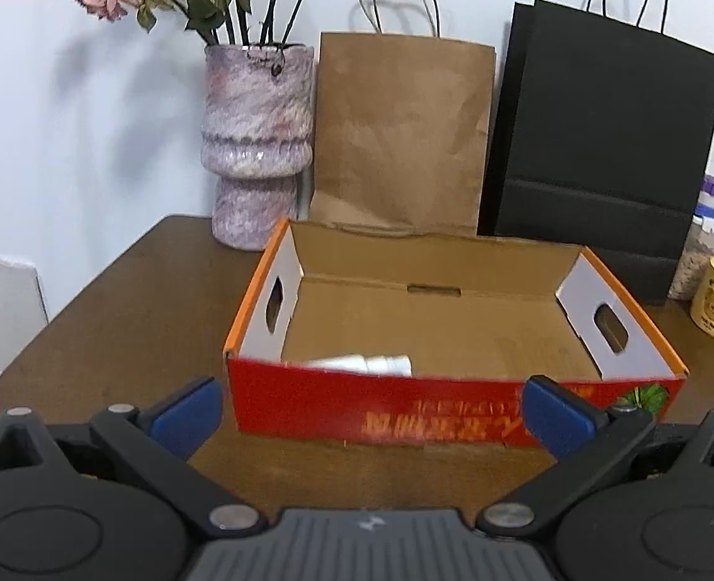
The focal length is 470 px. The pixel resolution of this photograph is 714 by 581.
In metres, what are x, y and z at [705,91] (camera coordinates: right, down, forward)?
(0.397, -0.222, 0.391)

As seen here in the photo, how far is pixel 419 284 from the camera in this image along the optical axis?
507mm

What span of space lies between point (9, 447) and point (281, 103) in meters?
0.46

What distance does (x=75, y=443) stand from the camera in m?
0.08

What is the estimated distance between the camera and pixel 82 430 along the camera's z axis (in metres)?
0.09

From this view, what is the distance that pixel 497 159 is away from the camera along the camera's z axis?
1.675 ft

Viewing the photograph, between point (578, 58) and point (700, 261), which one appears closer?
point (578, 58)

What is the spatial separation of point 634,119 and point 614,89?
42 mm

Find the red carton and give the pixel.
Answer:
(439, 411)

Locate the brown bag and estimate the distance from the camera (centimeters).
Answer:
(402, 133), 51.6 centimeters

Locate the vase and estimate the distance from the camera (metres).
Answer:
(257, 140), 0.477 metres

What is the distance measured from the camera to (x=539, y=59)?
16.44 inches

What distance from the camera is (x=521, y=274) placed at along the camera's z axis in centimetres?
49.6

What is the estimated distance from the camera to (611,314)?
40.4cm

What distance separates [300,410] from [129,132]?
1.776 ft

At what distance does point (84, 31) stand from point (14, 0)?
186mm

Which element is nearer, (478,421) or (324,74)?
(478,421)

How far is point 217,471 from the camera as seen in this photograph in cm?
28.4

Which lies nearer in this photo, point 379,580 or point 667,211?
point 379,580

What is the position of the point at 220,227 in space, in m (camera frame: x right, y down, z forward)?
(-0.168, -0.076, 0.558)
